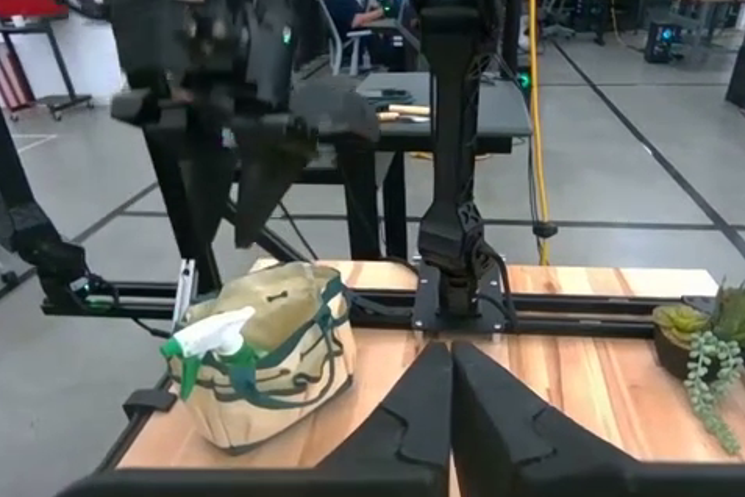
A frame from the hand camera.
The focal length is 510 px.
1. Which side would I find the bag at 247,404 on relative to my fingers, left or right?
Left, no doubt.
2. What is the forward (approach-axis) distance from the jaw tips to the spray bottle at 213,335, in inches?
The spray bottle at 213,335: 12.9 inches.
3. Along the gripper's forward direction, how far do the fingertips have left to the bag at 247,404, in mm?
325 millimetres or so.
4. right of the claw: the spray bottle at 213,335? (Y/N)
N.
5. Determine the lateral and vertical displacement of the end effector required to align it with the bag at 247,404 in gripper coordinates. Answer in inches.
The in-plane displacement from the gripper axis to the bag at 247,404 amounts to 6.4 inches to the left and 9.3 inches down.
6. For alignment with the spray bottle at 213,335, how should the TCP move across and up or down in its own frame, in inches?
It's 7.4 inches to the left and 6.4 inches down.
